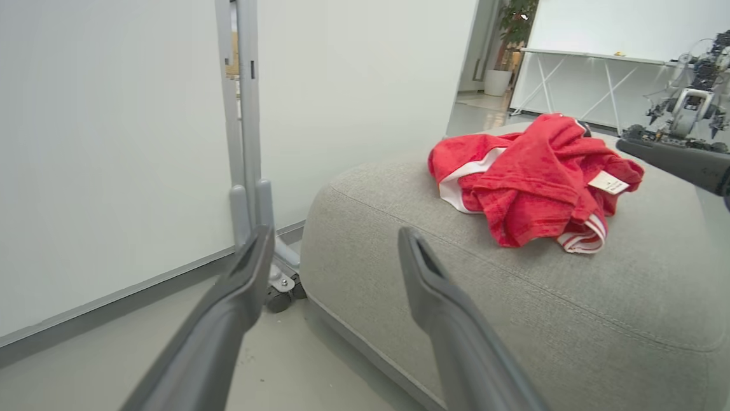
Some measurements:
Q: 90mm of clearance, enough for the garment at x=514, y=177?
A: no
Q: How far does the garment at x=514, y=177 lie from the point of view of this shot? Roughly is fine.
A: Estimated at 35cm.
